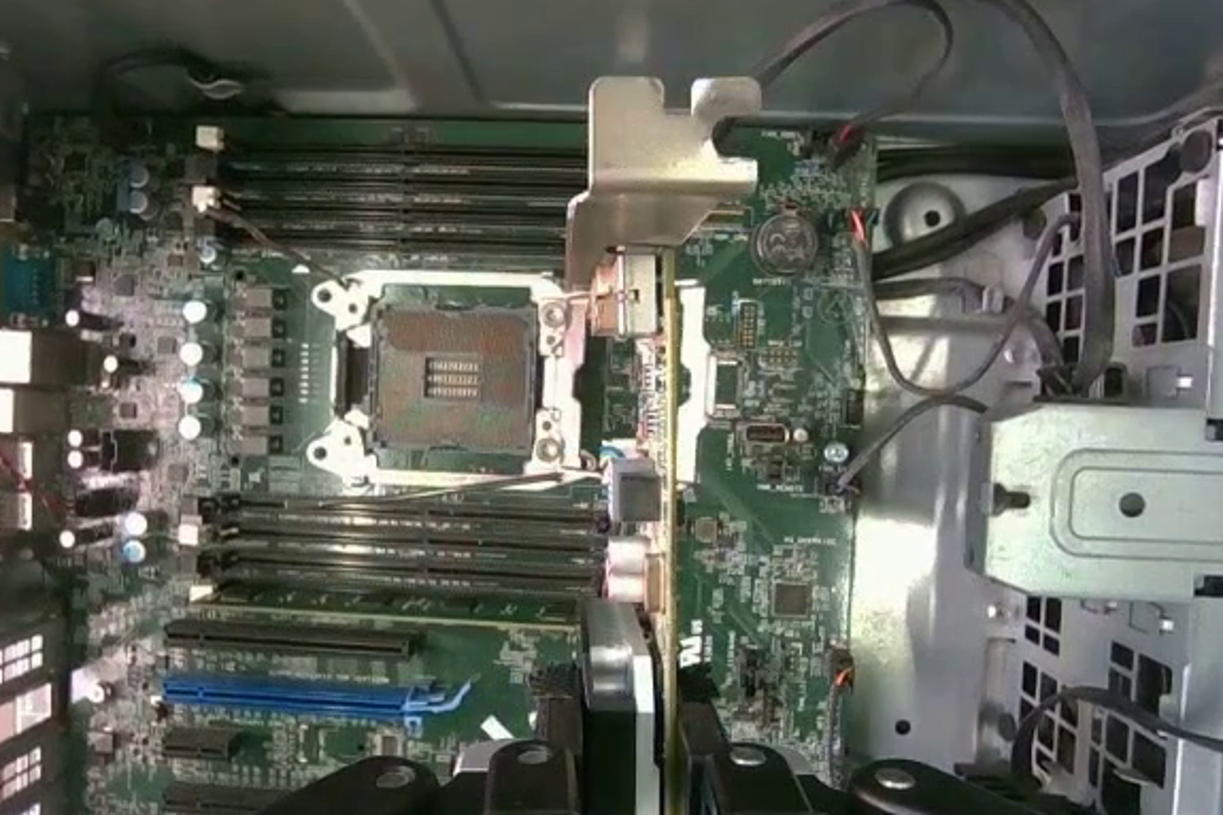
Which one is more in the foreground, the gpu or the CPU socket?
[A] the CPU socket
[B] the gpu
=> [B]
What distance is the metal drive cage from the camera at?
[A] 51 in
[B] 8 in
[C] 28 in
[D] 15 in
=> [B]
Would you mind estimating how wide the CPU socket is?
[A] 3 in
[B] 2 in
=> [A]
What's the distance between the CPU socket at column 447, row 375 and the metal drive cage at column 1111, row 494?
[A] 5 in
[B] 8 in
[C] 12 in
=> [B]
